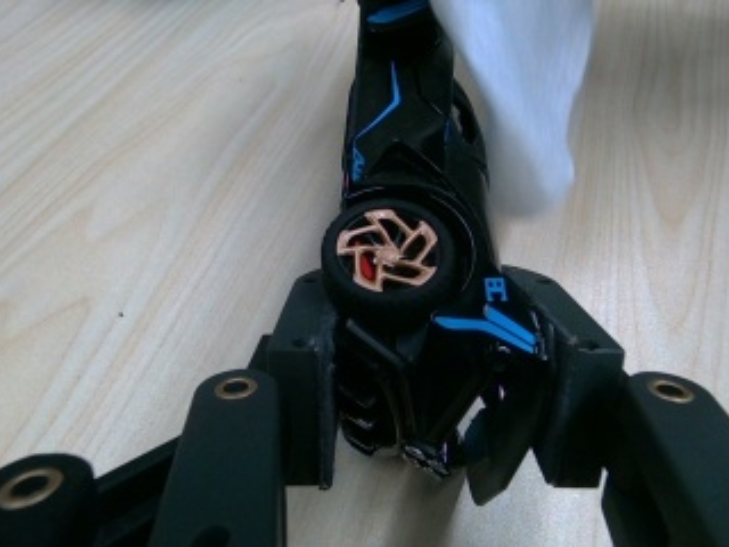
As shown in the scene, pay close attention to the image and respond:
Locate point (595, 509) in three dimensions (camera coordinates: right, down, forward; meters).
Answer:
(0.056, 0.057, 0.118)

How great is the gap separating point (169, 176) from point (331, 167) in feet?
0.19

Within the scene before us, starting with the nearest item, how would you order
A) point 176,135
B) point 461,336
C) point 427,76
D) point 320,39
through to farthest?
point 461,336 → point 427,76 → point 176,135 → point 320,39

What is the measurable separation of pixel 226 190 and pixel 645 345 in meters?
0.14

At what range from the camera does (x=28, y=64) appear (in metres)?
0.21

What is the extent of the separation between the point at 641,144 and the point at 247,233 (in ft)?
0.50

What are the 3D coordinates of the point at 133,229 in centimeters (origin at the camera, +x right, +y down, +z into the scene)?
(-7.6, -1.5, 16.3)

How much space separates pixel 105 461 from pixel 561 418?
0.11 metres

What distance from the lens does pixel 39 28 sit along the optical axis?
0.734 feet

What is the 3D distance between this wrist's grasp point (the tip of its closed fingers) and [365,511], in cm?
5.1

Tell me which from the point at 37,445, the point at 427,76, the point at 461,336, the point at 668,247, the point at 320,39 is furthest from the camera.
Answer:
the point at 320,39

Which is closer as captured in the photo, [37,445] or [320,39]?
[37,445]

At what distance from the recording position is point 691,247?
0.16 m

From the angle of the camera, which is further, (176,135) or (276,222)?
(176,135)

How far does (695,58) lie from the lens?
0.22m

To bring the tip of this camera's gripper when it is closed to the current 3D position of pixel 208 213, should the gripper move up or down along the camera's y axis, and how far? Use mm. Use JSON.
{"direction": "up", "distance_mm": 28}

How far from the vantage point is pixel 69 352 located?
13.9cm

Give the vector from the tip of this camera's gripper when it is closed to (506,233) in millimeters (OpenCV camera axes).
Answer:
(35, -21, 52)

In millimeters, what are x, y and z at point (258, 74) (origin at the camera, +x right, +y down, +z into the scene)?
(-44, -84, 209)

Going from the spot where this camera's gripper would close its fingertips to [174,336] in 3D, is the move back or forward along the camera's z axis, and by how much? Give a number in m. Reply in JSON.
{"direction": "forward", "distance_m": 0.029}

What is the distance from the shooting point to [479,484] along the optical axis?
3.54 inches

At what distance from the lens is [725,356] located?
0.461ft

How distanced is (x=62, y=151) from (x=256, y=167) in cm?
7.1

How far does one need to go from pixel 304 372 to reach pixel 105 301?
10.3 centimetres

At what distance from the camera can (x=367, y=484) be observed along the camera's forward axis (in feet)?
0.40

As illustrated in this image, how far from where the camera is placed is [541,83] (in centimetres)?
10.5

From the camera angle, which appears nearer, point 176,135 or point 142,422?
point 142,422
